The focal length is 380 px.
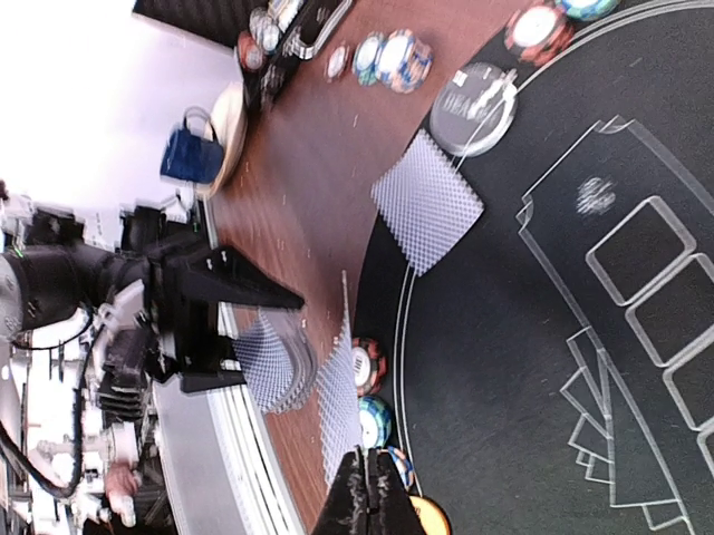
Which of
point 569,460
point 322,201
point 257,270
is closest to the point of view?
point 569,460

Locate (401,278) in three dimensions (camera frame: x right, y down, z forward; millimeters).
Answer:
(27, 9, 261)

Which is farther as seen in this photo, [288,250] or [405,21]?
[288,250]

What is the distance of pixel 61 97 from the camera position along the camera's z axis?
49.3 centimetres

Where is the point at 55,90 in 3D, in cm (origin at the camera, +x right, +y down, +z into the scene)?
(-55.7, -31.5, 47.8)

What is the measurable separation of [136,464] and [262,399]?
37.96 inches

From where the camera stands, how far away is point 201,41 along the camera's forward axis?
0.536 m

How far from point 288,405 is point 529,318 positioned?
147 mm

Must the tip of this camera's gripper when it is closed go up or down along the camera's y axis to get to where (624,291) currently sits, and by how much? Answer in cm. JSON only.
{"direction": "up", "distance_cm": 4.2}

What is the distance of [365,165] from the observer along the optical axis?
0.311m

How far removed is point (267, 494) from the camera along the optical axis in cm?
36.1

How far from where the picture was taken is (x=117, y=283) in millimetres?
228

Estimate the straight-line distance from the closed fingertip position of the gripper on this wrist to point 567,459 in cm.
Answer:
12.9

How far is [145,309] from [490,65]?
28.1cm

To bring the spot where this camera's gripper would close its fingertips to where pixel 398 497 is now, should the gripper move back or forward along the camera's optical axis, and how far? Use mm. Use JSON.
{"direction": "back", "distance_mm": 25}

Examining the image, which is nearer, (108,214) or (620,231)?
(620,231)

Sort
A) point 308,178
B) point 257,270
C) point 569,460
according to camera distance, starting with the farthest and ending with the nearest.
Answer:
point 308,178, point 257,270, point 569,460

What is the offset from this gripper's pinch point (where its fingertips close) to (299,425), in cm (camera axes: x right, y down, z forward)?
(-6.1, 9.7, 24.0)

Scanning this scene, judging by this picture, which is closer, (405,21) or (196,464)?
(405,21)

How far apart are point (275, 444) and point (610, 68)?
0.427 m

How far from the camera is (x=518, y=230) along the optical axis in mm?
199

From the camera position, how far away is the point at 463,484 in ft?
0.648

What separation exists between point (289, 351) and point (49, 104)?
0.695 meters

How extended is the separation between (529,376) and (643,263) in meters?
0.083

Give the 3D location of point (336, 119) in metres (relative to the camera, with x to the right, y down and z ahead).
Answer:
(-0.026, -0.142, 0.354)

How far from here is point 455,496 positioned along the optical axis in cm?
20.0

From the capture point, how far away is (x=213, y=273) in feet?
0.716
